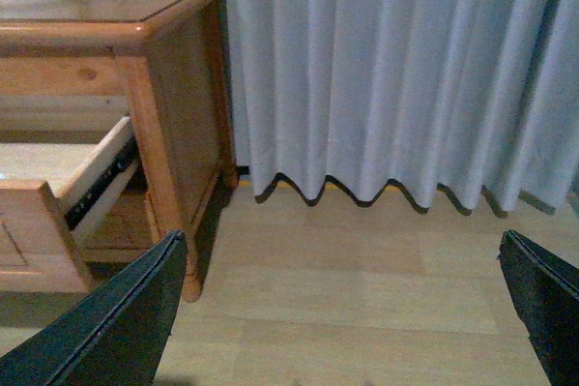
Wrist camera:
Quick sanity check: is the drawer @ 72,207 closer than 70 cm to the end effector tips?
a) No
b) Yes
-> b) Yes
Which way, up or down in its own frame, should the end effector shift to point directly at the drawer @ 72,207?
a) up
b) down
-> b) down
